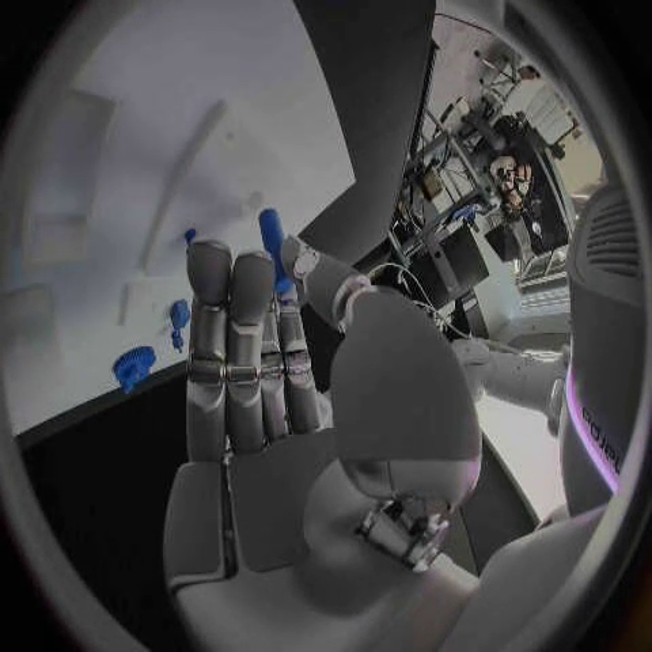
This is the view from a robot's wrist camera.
Along the viewing direction, how far away is the point at [243, 423]?
1. 17 cm
2. 8 cm
Answer: 2. 8 cm
Along the viewing direction, how far away is the point at [284, 203]?
1. 15 cm
2. 10 cm
Answer: 1. 15 cm
Along the viewing direction, how far away is the point at [182, 341]?
1. 53 cm
2. 37 cm
3. 26 cm
4. 18 cm
Answer: 4. 18 cm
